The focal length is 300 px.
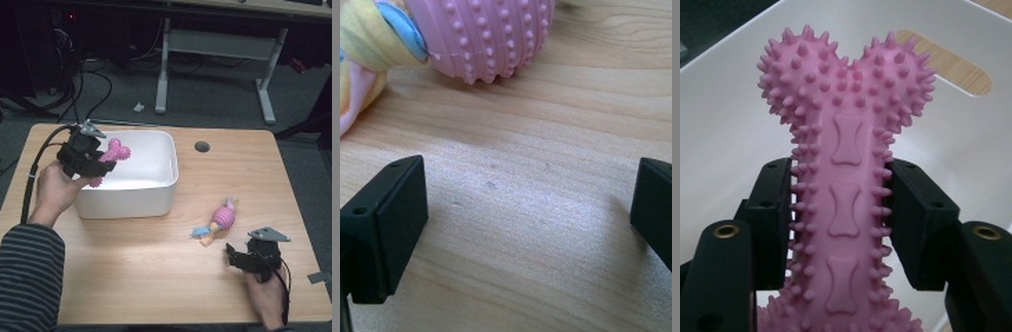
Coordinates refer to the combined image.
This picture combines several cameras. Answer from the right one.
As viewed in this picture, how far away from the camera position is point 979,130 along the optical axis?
0.833 ft

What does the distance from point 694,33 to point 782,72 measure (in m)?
1.511

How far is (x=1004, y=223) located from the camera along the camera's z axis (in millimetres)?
144

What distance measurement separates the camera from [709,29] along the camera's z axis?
1317mm

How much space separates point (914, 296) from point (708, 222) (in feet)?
0.627

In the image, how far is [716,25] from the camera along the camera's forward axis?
1331 millimetres

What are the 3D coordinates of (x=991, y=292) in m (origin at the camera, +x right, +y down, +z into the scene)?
(0.025, 0.022, 0.054)

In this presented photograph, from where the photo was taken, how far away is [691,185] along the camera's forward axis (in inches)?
8.96

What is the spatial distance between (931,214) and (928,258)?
0.012 metres

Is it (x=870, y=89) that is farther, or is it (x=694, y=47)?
(x=694, y=47)

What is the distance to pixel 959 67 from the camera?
371 millimetres

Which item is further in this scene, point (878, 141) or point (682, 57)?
point (682, 57)

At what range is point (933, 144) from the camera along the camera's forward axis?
0.300 metres

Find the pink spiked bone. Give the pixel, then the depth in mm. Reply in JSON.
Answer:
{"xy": [846, 172], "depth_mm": 79}

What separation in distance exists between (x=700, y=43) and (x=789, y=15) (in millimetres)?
1310

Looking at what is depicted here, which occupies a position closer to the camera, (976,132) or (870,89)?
(870,89)

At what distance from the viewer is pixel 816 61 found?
8.4cm

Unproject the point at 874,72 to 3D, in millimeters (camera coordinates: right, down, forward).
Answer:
(7, -26, 84)
